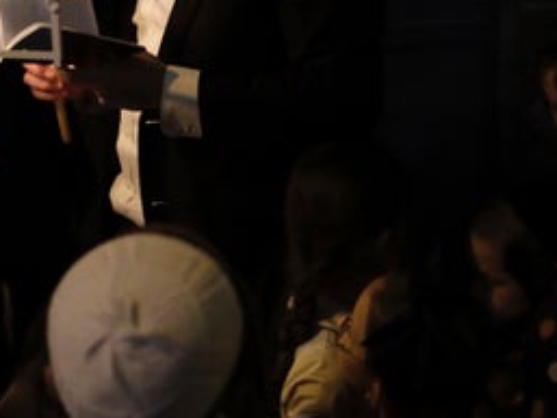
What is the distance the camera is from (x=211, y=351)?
1.63 m

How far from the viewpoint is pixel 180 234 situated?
5.88 ft

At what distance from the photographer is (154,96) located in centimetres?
278

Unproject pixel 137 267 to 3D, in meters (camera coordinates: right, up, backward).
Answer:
(-0.16, -0.06, -1.64)

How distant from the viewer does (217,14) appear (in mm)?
2880

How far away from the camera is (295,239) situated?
8.64ft

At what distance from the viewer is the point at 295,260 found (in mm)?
2648

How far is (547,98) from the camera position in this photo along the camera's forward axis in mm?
3448

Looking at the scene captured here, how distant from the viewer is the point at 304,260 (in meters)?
2.62

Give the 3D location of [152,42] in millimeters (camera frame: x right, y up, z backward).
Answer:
(-268, 357, -3061)

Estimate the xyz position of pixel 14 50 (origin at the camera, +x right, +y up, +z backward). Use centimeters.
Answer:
(-48, 29, -263)

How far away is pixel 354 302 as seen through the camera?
8.42 ft
